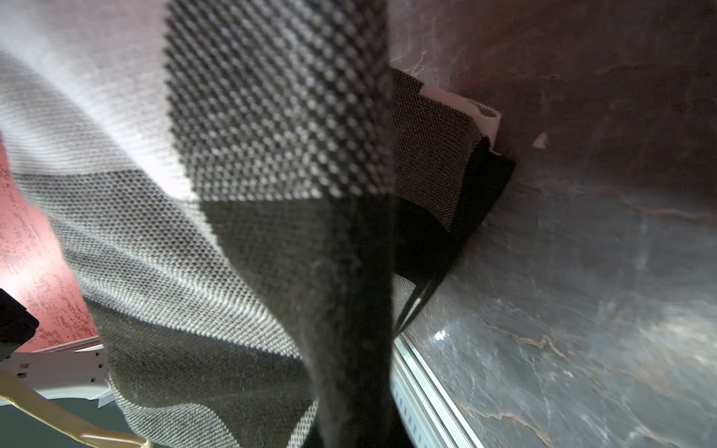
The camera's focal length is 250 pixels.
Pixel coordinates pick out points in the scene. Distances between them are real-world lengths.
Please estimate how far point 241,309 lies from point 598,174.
16.9 cm

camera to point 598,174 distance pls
12.3 cm

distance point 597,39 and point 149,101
17.7 cm

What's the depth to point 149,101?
4.9 cm

